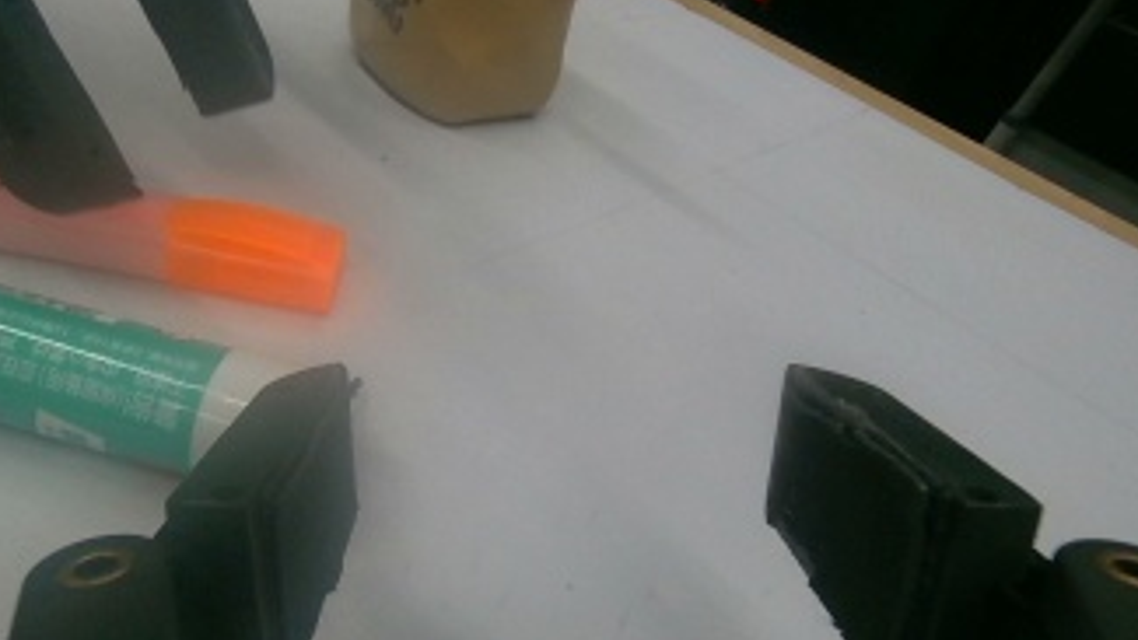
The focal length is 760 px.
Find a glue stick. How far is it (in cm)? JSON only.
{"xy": [5, 354], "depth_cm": 13.2}
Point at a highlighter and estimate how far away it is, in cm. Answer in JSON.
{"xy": [229, 250], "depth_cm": 17.9}
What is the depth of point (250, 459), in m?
0.08
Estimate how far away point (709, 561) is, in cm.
16.3
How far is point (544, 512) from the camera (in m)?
0.16
